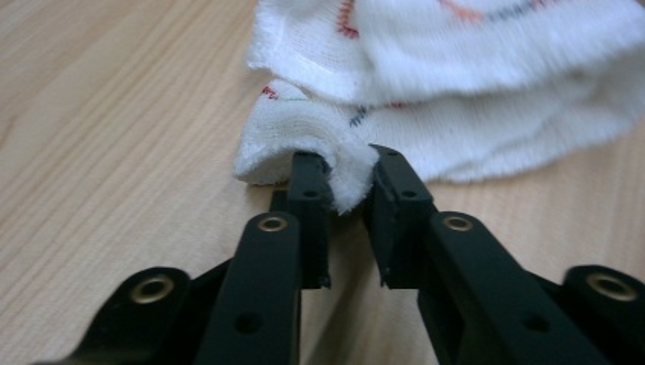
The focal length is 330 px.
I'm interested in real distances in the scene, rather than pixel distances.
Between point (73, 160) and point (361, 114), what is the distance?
104 mm

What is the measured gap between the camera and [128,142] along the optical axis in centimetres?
12.2

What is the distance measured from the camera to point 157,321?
0.053 m

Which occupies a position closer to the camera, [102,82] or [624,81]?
[624,81]

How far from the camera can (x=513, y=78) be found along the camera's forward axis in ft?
0.315

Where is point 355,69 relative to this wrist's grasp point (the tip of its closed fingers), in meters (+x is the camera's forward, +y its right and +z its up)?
(0.008, 0.002, 0.043)

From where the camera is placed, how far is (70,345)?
0.093 meters

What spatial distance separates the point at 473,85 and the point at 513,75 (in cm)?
1.1

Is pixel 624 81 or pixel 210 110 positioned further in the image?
pixel 210 110

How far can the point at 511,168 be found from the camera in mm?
114

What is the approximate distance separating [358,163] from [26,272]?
0.351 ft

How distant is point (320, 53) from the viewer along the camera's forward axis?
0.400 ft

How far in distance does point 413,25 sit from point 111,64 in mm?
123

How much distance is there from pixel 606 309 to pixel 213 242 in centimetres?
9.7

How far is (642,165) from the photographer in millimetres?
120

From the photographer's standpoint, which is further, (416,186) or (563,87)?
(563,87)

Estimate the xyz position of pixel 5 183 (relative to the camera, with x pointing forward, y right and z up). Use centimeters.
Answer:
(11.4, -11.1, 0.0)

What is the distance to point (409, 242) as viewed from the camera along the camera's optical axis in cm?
7.7

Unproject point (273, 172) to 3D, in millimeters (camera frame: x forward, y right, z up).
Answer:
(99, -15, 3)

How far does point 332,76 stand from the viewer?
12.0cm

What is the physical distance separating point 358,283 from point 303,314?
0.061ft

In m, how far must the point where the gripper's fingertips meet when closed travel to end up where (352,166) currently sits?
0.020

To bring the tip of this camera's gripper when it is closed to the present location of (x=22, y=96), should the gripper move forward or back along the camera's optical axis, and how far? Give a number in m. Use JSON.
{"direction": "forward", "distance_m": 0.019}

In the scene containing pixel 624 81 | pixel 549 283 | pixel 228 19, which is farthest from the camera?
pixel 228 19

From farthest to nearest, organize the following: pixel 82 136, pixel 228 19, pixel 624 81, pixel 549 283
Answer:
1. pixel 228 19
2. pixel 82 136
3. pixel 624 81
4. pixel 549 283

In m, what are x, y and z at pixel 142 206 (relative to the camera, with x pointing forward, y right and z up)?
(0.111, -0.061, -0.008)

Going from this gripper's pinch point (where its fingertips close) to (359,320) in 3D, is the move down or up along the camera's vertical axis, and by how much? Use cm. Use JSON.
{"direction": "down", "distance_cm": 3.8}
